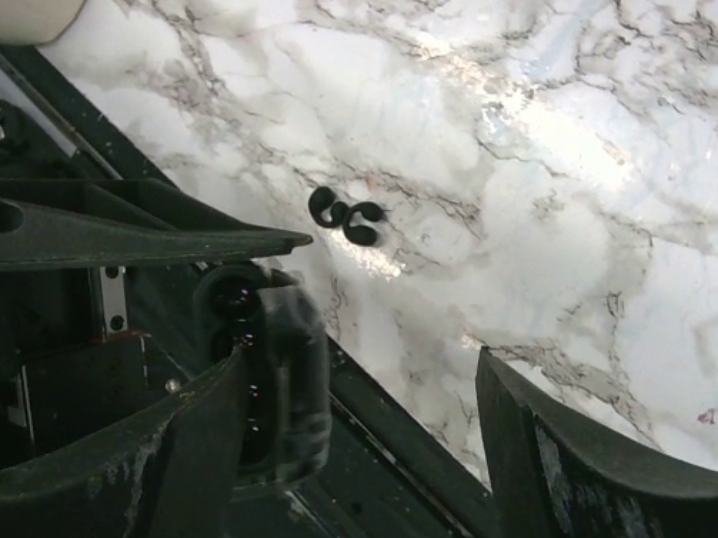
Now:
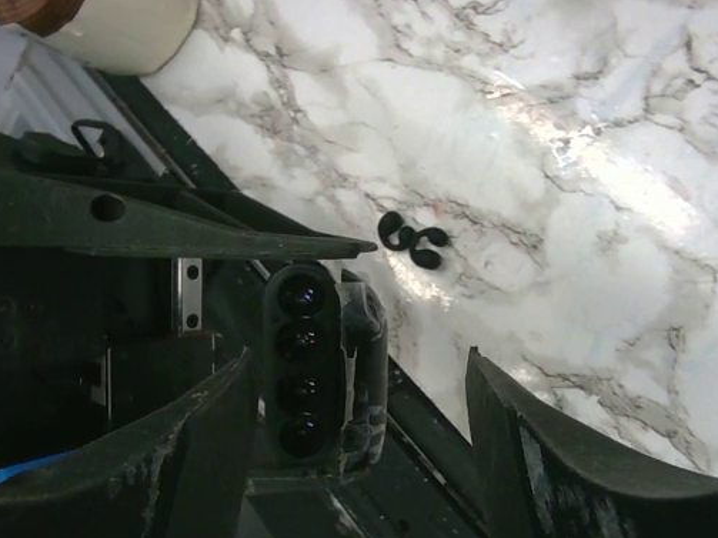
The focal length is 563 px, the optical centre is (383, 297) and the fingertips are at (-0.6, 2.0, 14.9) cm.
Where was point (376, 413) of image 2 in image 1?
[314, 421]
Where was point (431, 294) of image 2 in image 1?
[369, 272]
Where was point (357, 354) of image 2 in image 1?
[291, 363]
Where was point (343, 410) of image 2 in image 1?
[278, 420]
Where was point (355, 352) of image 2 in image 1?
[288, 361]
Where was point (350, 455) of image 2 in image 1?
[288, 466]
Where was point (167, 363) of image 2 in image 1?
[92, 372]
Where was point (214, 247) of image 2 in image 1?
[132, 253]
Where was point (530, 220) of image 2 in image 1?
[465, 190]
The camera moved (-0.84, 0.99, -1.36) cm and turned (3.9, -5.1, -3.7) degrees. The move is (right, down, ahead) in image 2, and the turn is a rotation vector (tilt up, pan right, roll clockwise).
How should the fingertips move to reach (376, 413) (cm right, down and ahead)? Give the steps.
Same point in image 1: (314, 421)
Lens distortion: small
With the camera's turn undone = (314, 421) rotated by (-3.9, 5.1, 3.7) degrees = (355, 458)
Parallax in y = 458 - 413 = 45 px
Pixels from centre = 458 - 297 = 161 px
Depth = (focal length * move down - pixels from centre * move ahead) / parallax = (563 * 0.99 - 161 * (-1.36)) / 45 = (557.37 - (-218.96)) / 45 = 776.33 / 45 = 17.3 cm
Right of the camera = (x - centre x) * depth / focal length = (376 - 383) * 17.3 / 563 = -0.2 cm
Down from the camera = (y - centre y) * depth / focal length = (413 - 297) * 17.3 / 563 = 3.6 cm
From the fingertips = (right, down, depth) - fingertips = (-0.2, 3.6, 17.3) - (-0.6, 2.0, 14.9) = (0.4, 1.6, 2.4) cm
Between the fingers? no
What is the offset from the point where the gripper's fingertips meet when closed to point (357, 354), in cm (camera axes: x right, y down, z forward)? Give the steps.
Same point in image 1: (291, 363)
Lens distortion: small
With the camera's turn undone = (291, 363) rotated by (-3.9, 5.1, 3.7) degrees = (336, 397)
Parallax in y = 397 - 354 = 43 px
Pixels from centre = 397 - 297 = 100 px
Depth = (focal length * move down - pixels from centre * move ahead) / parallax = (563 * 0.99 - 100 * (-1.36)) / 43 = (557.37 - (-136)) / 43 = 693.37 / 43 = 16.1 cm
Right of the camera = (x - centre x) * depth / focal length = (357 - 383) * 16.1 / 563 = -0.7 cm
Down from the camera = (y - centre y) * depth / focal length = (354 - 297) * 16.1 / 563 = 1.6 cm
From the fingertips = (right, down, depth) - fingertips = (-0.7, 1.6, 16.1) - (-0.6, 2.0, 14.9) = (-0.1, -0.4, 1.2) cm
Between the fingers? maybe
